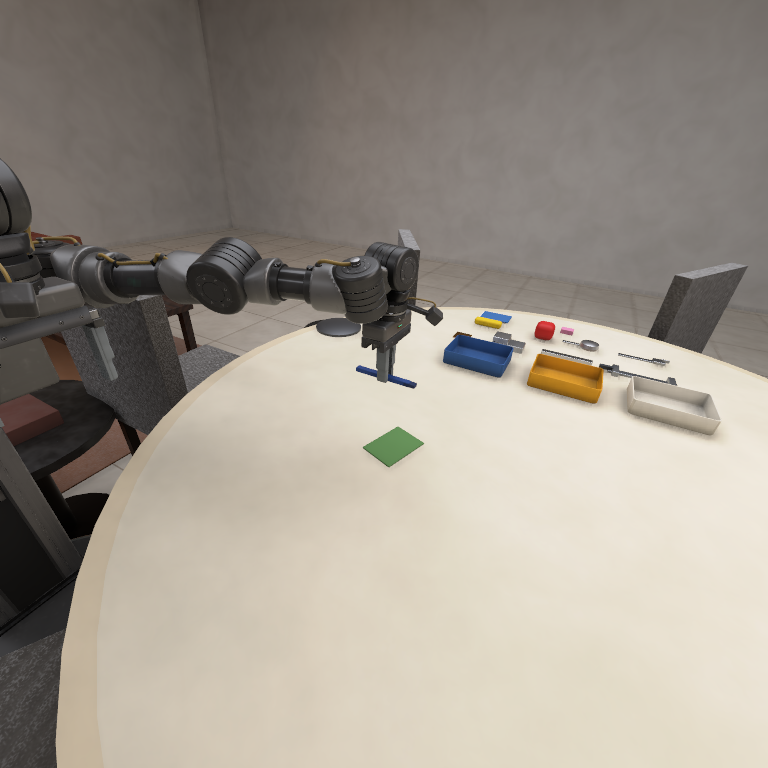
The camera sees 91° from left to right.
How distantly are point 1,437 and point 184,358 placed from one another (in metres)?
0.814

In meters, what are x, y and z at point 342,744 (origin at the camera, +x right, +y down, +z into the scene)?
(-0.044, 0.380, 0.396)

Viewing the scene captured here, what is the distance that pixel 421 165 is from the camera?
514.7 cm

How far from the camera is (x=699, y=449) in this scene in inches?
33.18

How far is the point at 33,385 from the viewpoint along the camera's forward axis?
2.266ft

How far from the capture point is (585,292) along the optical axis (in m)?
4.545

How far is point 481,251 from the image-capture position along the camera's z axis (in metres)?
5.270

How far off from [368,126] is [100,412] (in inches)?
216.34

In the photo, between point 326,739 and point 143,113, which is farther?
point 143,113

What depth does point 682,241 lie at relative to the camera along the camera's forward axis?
420.0cm

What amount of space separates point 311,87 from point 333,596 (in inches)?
264.80

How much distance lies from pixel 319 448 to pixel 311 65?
6461 millimetres

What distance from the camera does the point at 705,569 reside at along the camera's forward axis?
0.589 metres

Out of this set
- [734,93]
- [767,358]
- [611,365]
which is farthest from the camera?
[734,93]

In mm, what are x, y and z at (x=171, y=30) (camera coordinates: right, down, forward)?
(-3069, -5105, 5427)

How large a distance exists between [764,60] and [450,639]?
215.86 inches

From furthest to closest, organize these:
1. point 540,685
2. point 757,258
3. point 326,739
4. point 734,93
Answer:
point 757,258 → point 734,93 → point 540,685 → point 326,739

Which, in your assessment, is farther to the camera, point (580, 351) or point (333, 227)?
point (333, 227)

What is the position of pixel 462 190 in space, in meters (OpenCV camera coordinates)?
(1.053, -2.595, 5.040)

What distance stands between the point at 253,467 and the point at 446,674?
47.3 centimetres

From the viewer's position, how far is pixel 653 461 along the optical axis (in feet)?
2.630

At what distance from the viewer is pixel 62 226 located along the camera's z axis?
495.2 cm

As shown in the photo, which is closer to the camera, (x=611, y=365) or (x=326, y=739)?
(x=326, y=739)
